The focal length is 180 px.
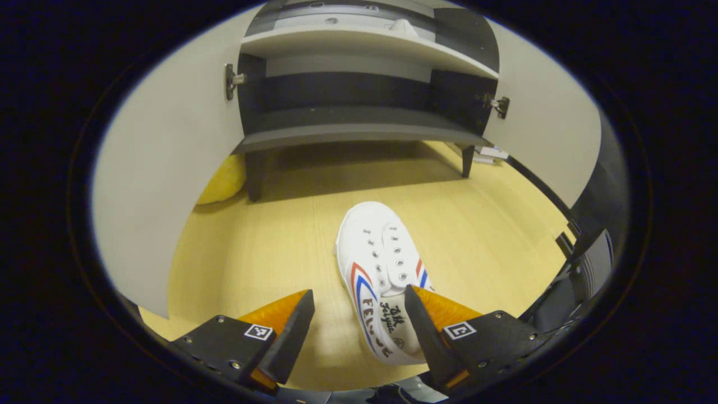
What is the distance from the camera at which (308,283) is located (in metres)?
0.176

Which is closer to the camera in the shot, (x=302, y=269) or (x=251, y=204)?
(x=302, y=269)

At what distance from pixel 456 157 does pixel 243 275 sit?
0.556 m

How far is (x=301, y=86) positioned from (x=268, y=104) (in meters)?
0.097

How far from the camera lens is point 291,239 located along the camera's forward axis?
0.722 ft

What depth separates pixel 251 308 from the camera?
14.2cm

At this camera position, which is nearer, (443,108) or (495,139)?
(495,139)

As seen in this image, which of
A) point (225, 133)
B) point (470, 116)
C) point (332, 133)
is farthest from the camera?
point (470, 116)

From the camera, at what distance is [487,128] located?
0.265m

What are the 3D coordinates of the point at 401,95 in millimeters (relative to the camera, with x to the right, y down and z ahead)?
(120, -341, 402)

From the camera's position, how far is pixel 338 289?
177 millimetres

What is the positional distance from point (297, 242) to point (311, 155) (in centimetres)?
25.0

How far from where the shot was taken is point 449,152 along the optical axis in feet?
1.497

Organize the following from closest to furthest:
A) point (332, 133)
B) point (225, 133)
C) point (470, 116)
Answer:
1. point (225, 133)
2. point (332, 133)
3. point (470, 116)

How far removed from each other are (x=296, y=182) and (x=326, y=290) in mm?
219

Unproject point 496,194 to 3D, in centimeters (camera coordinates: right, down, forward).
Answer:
(31.5, -2.5, 32.3)

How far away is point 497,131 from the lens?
246 mm

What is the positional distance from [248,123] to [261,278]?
0.250 metres

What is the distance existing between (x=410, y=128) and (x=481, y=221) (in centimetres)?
21.3

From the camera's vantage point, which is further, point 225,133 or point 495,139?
point 495,139

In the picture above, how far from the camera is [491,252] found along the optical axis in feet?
0.681

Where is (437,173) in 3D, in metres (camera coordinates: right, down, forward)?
(0.172, -0.074, 0.358)

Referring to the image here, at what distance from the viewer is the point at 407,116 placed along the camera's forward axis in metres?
0.318
